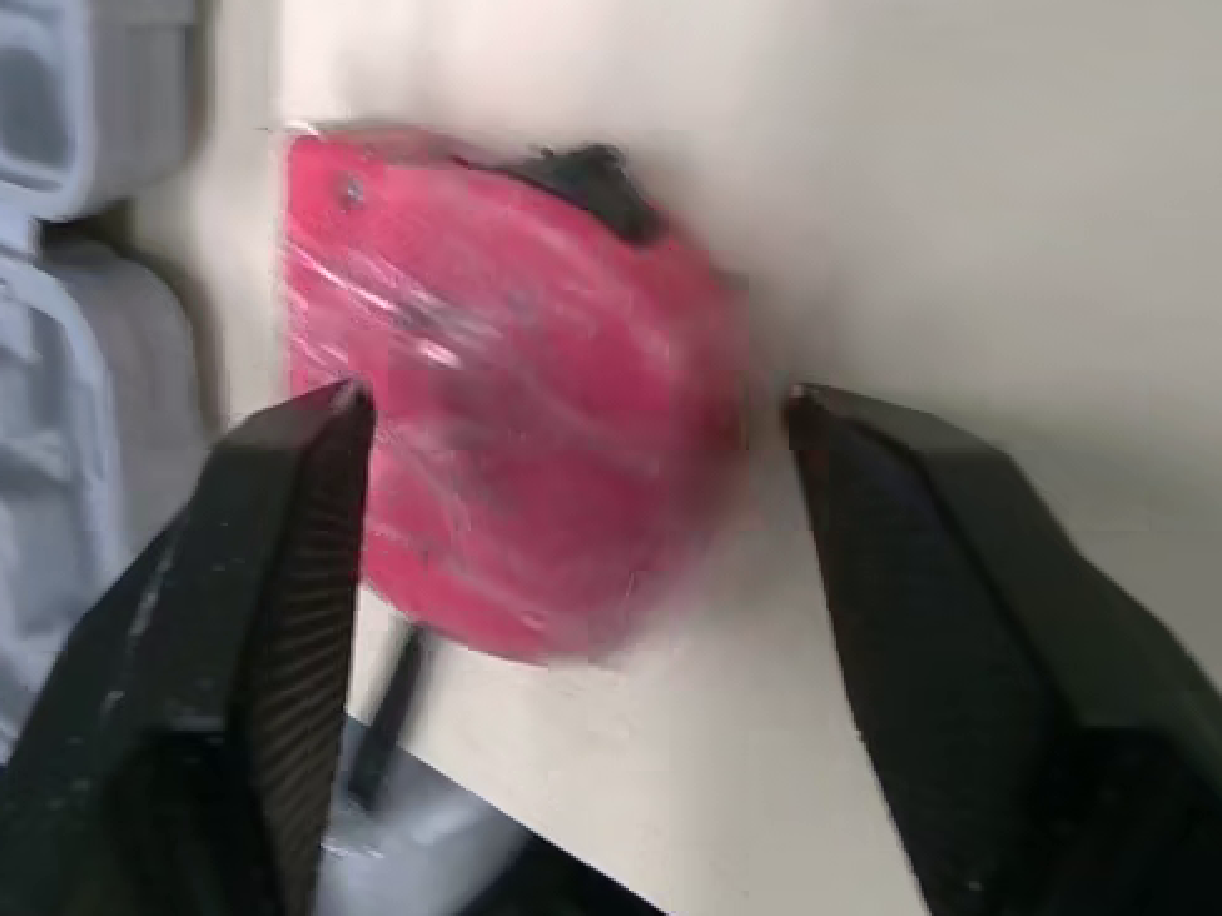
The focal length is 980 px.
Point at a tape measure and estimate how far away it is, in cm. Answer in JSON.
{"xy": [509, 391], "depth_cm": 10.3}
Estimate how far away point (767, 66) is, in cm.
9.7
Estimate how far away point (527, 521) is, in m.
0.11
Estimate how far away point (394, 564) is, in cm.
12.2
